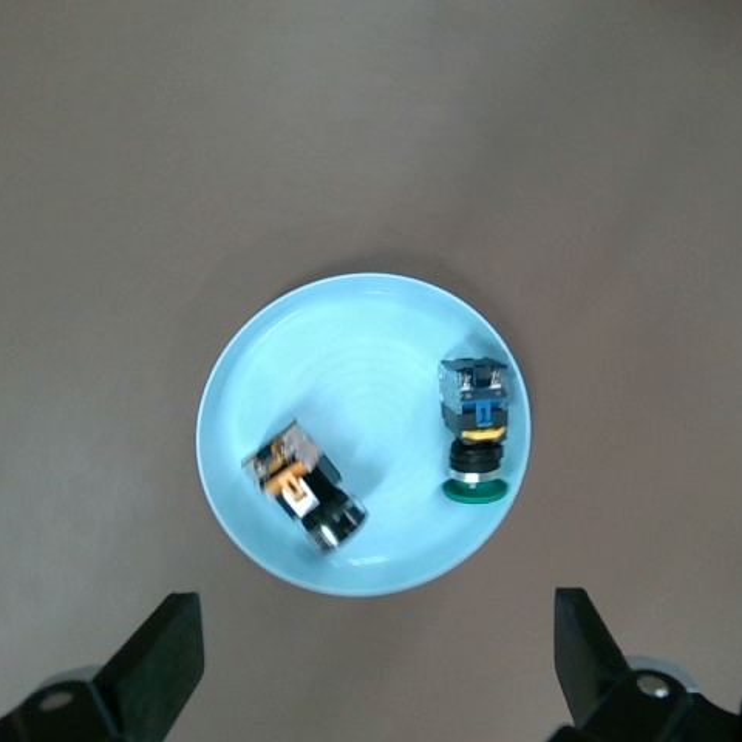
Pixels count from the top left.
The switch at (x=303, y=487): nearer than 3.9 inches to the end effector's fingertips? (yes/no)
No.
